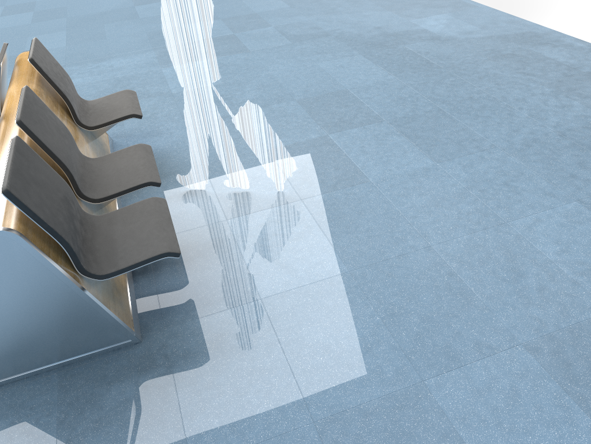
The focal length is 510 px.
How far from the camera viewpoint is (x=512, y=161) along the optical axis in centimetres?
345

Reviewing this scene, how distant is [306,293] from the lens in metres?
2.60

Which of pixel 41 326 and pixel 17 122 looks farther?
pixel 17 122

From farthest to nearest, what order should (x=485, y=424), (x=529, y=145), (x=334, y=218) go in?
(x=529, y=145)
(x=334, y=218)
(x=485, y=424)

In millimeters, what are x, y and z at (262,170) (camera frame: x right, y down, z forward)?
(-230, -364, 3605)

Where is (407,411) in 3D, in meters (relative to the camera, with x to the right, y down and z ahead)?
(0.44, 0.75, 2.04)

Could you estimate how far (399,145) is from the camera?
3.73m

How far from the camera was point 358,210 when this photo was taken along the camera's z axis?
10.3ft

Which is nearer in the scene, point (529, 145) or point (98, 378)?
point (98, 378)

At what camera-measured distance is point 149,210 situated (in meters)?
2.58

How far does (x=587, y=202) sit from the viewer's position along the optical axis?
303cm

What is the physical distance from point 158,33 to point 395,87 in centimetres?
343

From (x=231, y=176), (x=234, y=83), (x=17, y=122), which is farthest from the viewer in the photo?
(x=234, y=83)

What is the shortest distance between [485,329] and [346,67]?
3396mm

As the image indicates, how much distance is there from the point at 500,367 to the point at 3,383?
218 centimetres

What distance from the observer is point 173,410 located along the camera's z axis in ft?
6.97

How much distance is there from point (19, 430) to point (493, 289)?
2214 millimetres

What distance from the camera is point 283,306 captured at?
255 cm

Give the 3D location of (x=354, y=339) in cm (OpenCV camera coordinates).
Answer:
(27, 54, 235)

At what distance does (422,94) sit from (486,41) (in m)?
1.51

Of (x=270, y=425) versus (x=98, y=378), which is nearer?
(x=270, y=425)

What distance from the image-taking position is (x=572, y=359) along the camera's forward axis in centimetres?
217

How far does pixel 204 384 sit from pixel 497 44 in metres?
4.64
